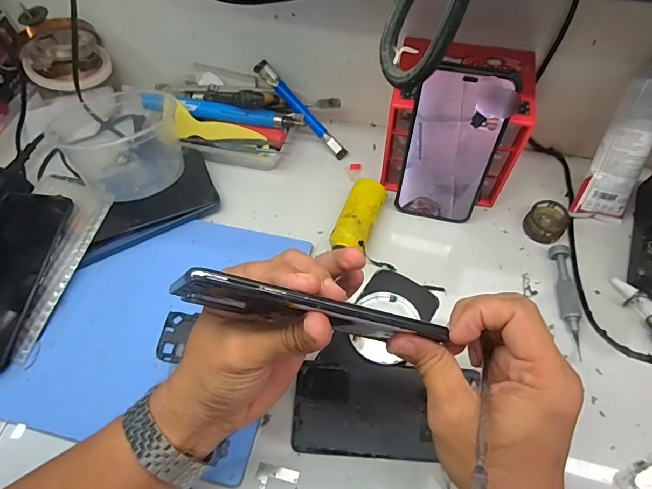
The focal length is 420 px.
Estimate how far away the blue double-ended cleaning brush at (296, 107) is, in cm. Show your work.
Edge pixels: (258, 63), (345, 156)
Physical size parallel to the image plane ≈ 14.6 cm
Size in the image = √((345 - 258)² + (156 - 63)²) = 127 px
Distance = focal length × physical size / size in the image = 420 × 14.6 / 127 = 48.3 cm
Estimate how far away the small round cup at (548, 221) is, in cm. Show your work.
Edge pixels: (522, 222), (569, 222)
Physical size parallel to the image plane ≈ 4.8 cm
Size in the image = 569 - 522 = 47 px
Distance = focal length × physical size / size in the image = 420 × 4.8 / 47 = 42.9 cm
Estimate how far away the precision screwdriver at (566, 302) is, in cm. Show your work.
Edge pixels: (557, 244), (580, 360)
Physical size parallel to the image plane ≈ 10.9 cm
Size in the image = √((580 - 557)² + (360 - 244)²) = 118 px
Distance = focal length × physical size / size in the image = 420 × 10.9 / 118 = 38.8 cm
